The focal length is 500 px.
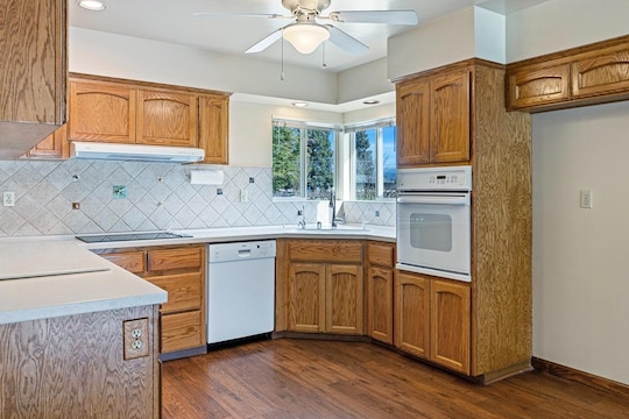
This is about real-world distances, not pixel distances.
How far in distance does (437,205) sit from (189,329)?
1978 millimetres

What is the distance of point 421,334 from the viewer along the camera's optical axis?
136 inches

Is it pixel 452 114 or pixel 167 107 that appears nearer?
pixel 452 114

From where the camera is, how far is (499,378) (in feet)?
10.5

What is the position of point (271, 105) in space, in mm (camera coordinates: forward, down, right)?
(4676, -984, -401)

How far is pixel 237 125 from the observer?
14.7 ft

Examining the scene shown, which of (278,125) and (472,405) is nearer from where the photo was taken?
(472,405)

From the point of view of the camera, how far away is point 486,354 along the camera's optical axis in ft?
10.2

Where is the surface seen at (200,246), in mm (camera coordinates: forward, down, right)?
(3678, 269, -835)

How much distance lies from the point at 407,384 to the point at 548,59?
7.14ft

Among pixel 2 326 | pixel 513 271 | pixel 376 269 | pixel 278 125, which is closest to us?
pixel 2 326

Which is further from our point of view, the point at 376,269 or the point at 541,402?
the point at 376,269

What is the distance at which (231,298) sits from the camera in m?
3.82

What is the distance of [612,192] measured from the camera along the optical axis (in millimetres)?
2932

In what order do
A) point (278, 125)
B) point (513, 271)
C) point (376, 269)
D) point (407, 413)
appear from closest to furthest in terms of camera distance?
point (407, 413) → point (513, 271) → point (376, 269) → point (278, 125)

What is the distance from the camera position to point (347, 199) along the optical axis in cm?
506

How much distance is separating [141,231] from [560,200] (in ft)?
10.2

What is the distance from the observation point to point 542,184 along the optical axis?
10.9ft

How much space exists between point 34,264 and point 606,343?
10.3ft

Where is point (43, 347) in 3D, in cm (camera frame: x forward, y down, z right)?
(149, 41, -80)

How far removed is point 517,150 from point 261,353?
2.31 metres

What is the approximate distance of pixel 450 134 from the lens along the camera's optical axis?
3.20 metres

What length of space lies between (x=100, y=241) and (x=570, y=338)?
10.3ft
